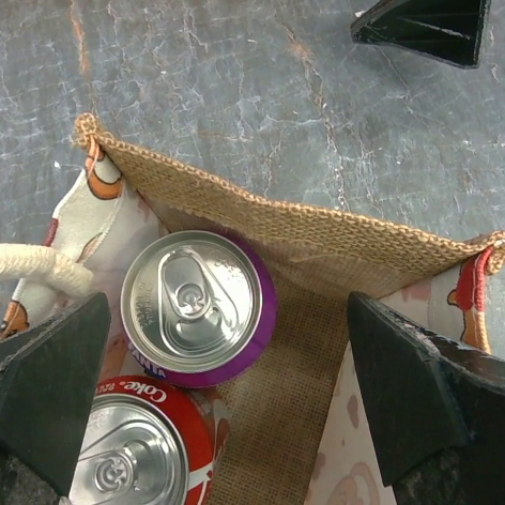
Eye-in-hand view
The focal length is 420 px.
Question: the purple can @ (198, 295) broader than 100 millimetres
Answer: no

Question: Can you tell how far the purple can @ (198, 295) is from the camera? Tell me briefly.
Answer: The purple can @ (198, 295) sits about 155 millimetres away.

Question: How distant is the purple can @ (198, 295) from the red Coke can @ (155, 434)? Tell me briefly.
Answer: It comes to 51 millimetres.

